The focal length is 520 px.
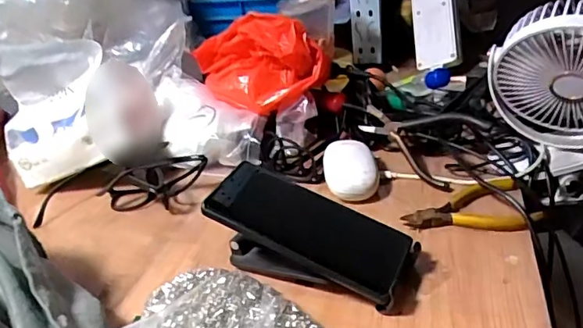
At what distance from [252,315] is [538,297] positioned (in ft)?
0.706

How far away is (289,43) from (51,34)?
1.180ft

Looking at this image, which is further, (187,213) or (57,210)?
(57,210)

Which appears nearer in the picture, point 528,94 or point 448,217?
point 448,217

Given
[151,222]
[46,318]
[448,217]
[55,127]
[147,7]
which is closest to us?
[46,318]

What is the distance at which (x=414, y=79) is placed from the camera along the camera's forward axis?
68.8 centimetres

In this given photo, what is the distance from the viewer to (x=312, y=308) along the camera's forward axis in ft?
1.337

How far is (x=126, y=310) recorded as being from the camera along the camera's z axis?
0.426m

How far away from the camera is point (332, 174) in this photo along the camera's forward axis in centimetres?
54.1

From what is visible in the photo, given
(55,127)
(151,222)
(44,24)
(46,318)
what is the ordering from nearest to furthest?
1. (46,318)
2. (151,222)
3. (55,127)
4. (44,24)

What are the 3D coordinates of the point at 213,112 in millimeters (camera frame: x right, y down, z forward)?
(-92, -61, 614)

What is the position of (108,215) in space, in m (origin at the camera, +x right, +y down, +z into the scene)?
(-0.198, 0.056, 0.560)

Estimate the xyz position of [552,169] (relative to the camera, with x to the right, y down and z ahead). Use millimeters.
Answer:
(272, 6, 538)

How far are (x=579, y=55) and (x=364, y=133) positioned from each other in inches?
9.10

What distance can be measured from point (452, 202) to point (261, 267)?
194mm

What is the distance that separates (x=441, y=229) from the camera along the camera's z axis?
47.1 centimetres

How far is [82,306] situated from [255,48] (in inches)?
14.64

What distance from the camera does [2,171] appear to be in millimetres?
683

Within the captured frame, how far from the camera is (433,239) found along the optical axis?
46.0 cm

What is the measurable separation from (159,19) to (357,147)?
0.425 meters

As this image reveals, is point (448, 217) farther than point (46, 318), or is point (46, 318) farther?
point (448, 217)

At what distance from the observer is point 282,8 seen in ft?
2.581

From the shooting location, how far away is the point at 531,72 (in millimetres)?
529
